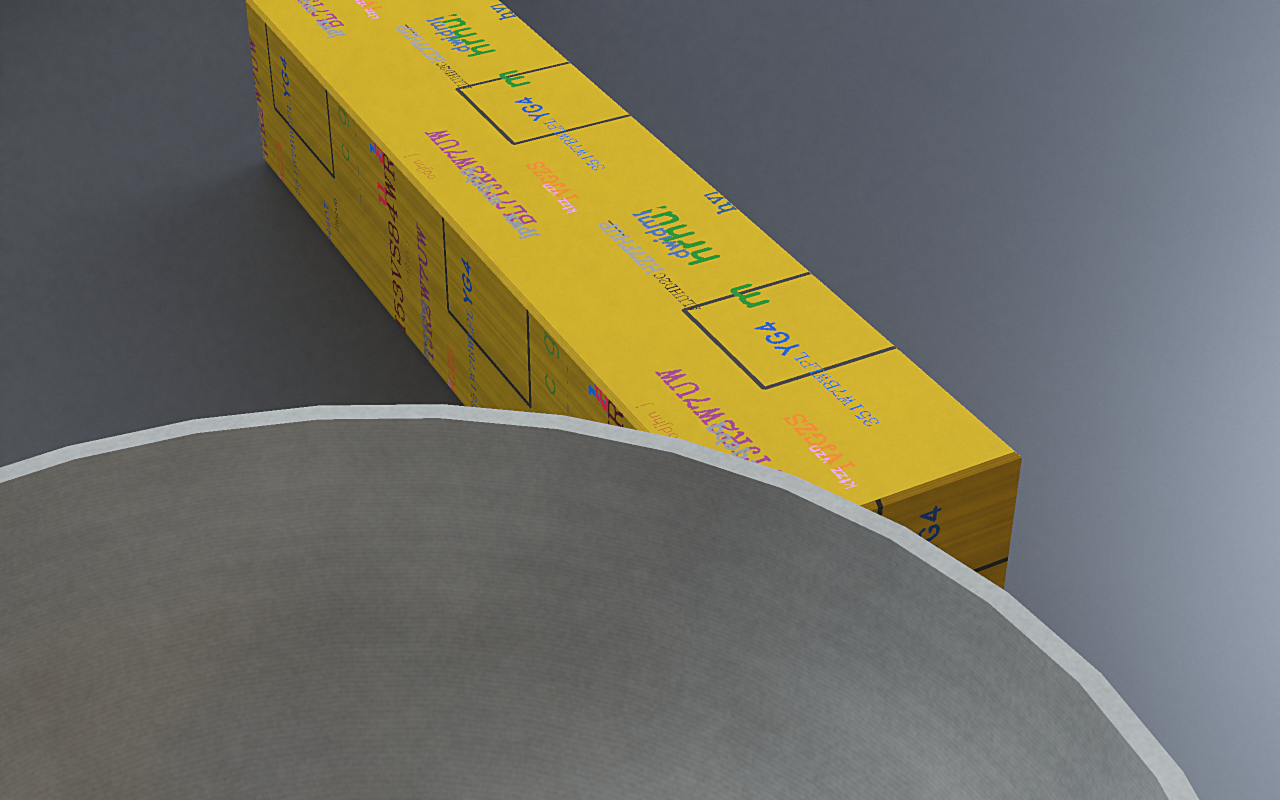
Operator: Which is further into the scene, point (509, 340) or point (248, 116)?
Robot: point (248, 116)
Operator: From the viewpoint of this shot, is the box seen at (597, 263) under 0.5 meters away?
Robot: yes
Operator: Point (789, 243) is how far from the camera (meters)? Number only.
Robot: 0.414
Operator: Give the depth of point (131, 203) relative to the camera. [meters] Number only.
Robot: 0.426
